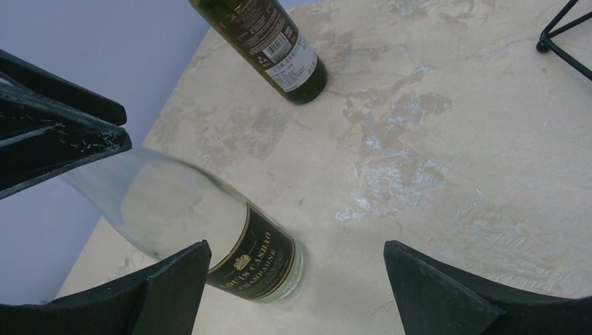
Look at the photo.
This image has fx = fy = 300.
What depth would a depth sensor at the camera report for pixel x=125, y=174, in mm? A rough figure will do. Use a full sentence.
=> Looking through the camera, pixel x=125, y=174 is about 189 mm away.
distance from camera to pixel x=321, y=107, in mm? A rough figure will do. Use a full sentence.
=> The z-distance from the camera to pixel x=321, y=107 is 410 mm.
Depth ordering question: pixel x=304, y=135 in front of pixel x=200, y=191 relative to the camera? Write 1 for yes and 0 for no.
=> 0
